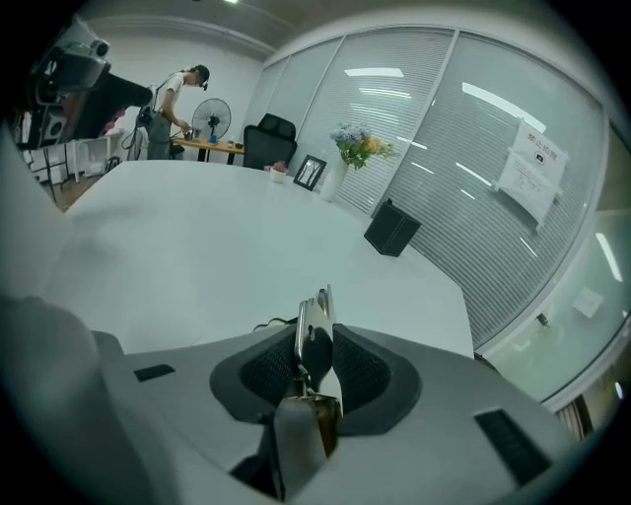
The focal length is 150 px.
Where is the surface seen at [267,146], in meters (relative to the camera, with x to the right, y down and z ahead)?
(-0.429, -0.940, 1.125)

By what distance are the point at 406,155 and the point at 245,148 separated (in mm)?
1230

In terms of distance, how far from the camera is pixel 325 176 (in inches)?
44.29

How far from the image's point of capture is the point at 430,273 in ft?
1.379

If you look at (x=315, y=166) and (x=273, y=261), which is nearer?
(x=273, y=261)

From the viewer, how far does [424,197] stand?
2.267ft

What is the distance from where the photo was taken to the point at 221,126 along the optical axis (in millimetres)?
1934

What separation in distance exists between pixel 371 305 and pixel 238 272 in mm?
179

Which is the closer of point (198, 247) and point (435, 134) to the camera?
point (198, 247)

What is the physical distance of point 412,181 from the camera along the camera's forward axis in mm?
717

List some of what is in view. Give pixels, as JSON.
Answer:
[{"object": "metal clip", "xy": [315, 324]}]

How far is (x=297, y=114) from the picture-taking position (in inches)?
48.70

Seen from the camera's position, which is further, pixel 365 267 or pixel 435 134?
pixel 435 134

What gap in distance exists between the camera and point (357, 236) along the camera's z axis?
15.94 inches

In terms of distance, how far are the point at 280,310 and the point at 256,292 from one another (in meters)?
0.031

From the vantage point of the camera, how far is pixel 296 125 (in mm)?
1274

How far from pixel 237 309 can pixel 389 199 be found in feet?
1.350

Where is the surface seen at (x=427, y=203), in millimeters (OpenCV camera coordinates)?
(607, -269, 687)
